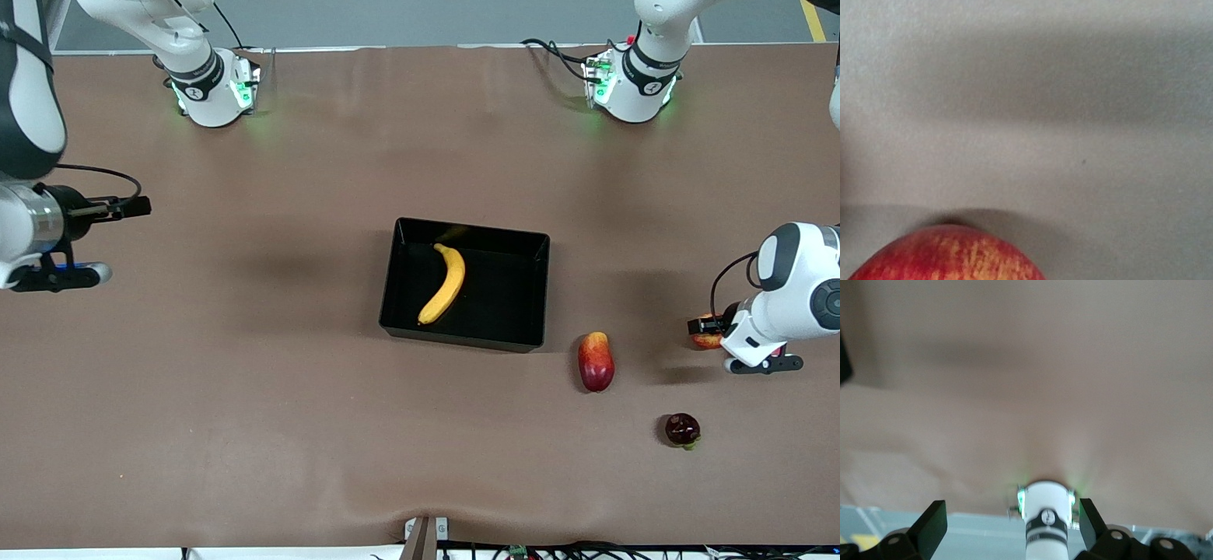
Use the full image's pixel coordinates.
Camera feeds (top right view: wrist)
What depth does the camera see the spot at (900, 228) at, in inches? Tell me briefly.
The spot at (900, 228) appears at a camera distance of 6.6 in.

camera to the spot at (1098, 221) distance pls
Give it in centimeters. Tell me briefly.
From the viewpoint of this photo, the spot at (1098, 221) is 16.9 cm away.

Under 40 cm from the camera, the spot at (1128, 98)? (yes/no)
yes

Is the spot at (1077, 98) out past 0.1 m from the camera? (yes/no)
yes

